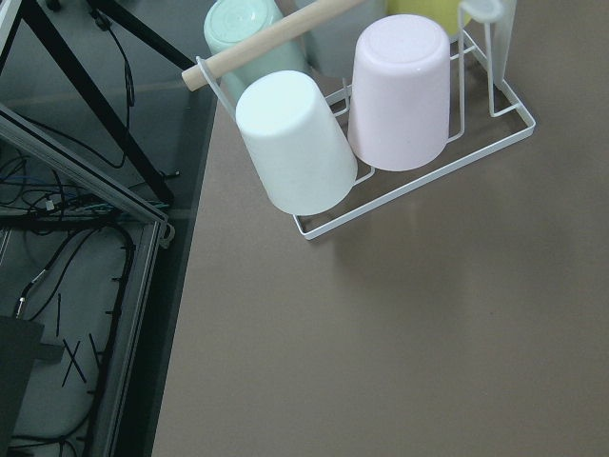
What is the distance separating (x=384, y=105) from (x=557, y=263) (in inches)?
7.72

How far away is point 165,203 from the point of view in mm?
1510

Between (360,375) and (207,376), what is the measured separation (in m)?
0.136

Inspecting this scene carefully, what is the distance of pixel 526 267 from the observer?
0.356 metres

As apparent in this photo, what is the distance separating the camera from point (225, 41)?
30.6 centimetres

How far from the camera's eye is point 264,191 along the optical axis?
443 mm

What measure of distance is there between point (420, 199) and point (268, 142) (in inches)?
7.08

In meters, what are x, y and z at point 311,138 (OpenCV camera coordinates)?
(0.004, -0.058, 0.279)

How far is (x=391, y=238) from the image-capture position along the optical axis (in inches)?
15.54

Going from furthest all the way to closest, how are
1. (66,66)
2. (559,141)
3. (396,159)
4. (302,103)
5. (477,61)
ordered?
(66,66) → (477,61) → (559,141) → (396,159) → (302,103)

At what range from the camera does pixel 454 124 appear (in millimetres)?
414

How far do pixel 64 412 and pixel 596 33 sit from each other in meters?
1.423

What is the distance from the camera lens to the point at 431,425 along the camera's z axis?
0.336 meters

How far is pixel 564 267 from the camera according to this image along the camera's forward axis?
0.348 m

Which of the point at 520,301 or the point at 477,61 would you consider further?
the point at 477,61

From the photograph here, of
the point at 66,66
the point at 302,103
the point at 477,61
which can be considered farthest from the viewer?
the point at 66,66

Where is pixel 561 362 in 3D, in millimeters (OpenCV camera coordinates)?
(190, 97, 327)

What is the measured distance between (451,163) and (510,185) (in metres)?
0.054

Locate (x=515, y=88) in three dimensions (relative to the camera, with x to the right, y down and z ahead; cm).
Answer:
(19.6, -13.3, 41.2)

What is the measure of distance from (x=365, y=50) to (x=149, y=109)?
1622 millimetres

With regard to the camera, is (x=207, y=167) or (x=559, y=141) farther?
(x=207, y=167)

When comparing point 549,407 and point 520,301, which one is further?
point 520,301

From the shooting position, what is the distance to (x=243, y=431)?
371 millimetres
